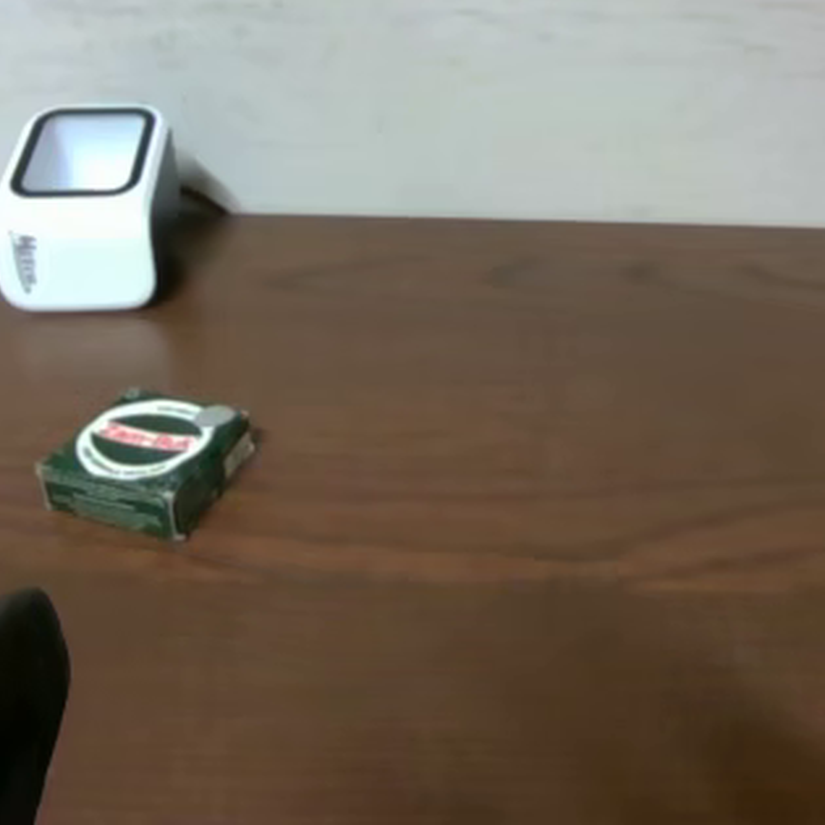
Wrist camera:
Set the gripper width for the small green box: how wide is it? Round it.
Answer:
6 cm
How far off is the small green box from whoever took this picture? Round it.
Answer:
33 cm
